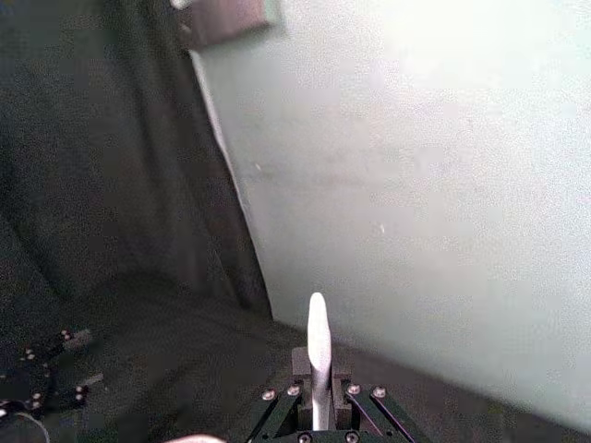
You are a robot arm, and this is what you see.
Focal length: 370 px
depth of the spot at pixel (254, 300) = 111.3 centimetres.
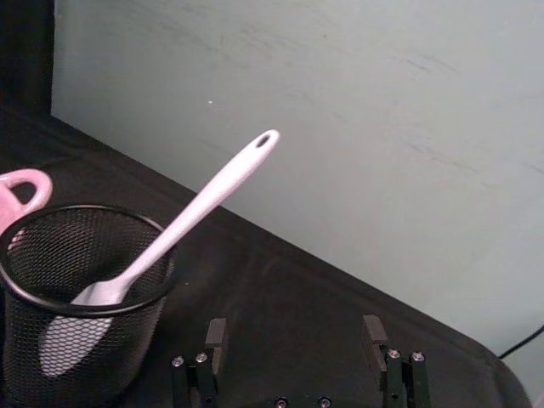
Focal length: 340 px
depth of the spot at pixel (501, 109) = 58.6 centimetres.
